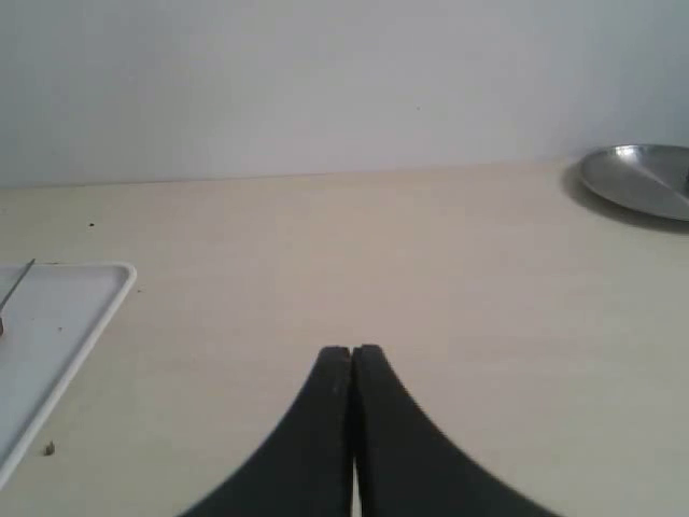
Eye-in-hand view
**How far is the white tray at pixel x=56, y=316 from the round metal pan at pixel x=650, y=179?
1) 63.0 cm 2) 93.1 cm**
1)

